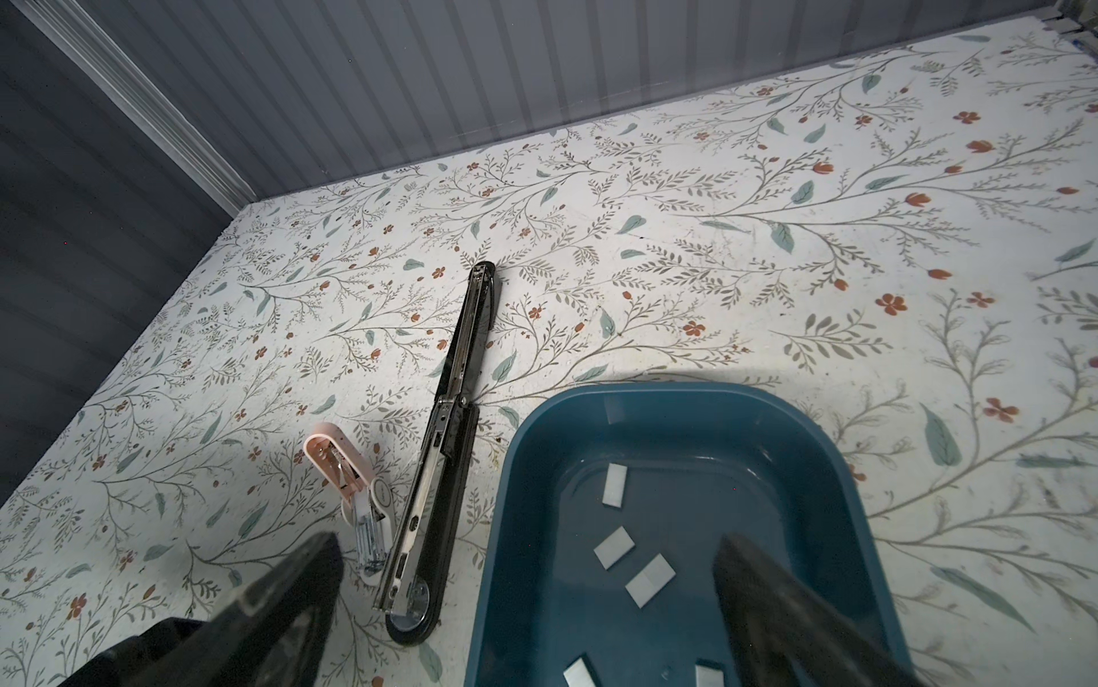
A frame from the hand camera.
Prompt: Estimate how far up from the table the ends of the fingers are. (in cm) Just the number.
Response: 16.9

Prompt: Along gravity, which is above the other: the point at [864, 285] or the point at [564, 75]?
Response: point at [564, 75]

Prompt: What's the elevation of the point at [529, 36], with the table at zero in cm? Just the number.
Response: 9.6

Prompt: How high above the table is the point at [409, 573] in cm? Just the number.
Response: 2.8

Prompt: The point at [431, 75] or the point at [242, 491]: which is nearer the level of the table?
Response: point at [242, 491]

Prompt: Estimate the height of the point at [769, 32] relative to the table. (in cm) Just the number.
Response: 2.7

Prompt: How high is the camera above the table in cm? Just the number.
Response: 26.9

